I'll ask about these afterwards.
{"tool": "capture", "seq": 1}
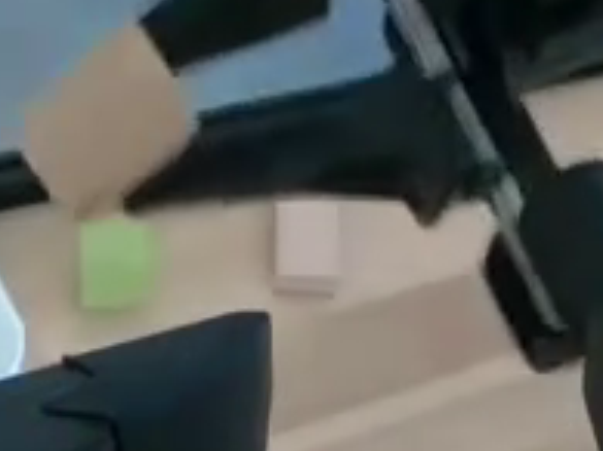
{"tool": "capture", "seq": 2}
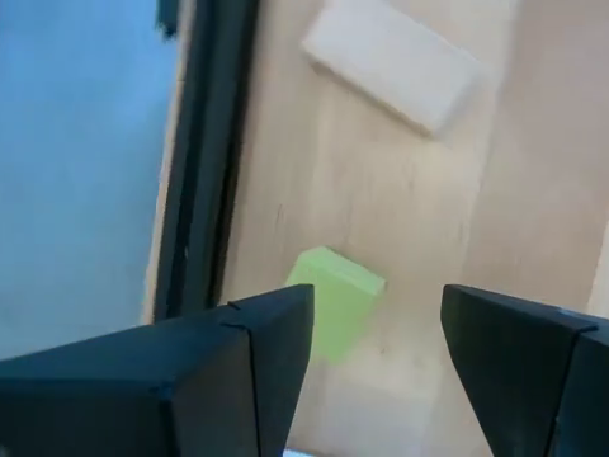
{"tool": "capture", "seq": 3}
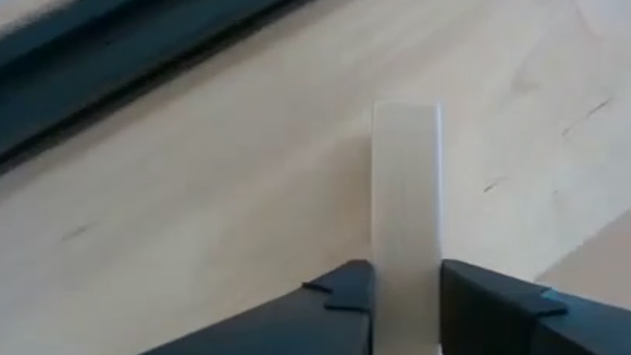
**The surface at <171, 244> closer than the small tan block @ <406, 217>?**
No

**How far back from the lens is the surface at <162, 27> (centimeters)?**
Its depth is about 12.5 centimeters.

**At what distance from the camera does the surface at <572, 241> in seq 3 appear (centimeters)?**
Estimated at 14.2 centimeters.

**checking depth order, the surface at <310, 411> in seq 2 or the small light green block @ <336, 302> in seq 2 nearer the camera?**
I'd say the small light green block @ <336, 302> in seq 2.

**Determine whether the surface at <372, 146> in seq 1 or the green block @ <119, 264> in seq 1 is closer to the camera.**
Looks like the surface at <372, 146> in seq 1.

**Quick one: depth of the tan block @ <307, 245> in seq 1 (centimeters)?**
Somewhere near 47.1 centimeters.

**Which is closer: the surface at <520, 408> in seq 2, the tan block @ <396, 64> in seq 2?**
The surface at <520, 408> in seq 2 is nearer.

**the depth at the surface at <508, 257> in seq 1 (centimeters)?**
It's 24.7 centimeters away.

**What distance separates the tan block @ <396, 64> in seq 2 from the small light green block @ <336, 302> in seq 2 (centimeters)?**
My estimate is 9.2 centimeters.

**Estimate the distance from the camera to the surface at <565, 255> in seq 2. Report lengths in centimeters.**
14.3 centimeters from the camera.

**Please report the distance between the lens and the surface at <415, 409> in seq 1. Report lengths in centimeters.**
Around 43.4 centimeters.

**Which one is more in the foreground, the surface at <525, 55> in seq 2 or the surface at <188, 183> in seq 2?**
The surface at <525, 55> in seq 2 sits closer.

